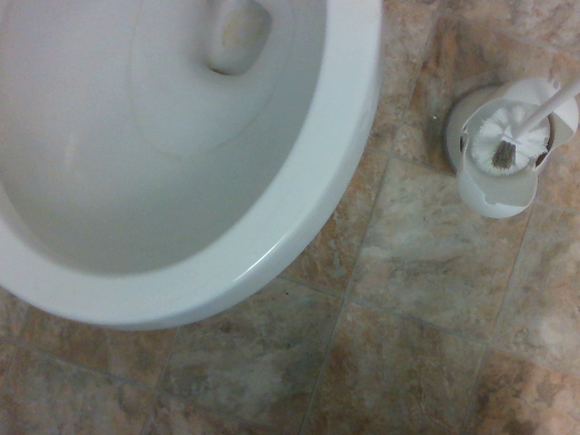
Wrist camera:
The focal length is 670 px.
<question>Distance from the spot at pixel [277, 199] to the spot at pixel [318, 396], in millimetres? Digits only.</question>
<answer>446</answer>
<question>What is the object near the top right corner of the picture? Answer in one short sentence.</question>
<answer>It is a white toilet brush standing in its holder.</answer>
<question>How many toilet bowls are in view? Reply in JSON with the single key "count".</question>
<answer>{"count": 1}</answer>
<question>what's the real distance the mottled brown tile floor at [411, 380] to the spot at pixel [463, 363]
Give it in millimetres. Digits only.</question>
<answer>69</answer>
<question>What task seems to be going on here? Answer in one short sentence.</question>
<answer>It looks like the toilet is about to be cleaned, though nothing is being scrubbed yet.</answer>
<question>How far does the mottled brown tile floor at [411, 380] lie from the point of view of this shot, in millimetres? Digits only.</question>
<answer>875</answer>
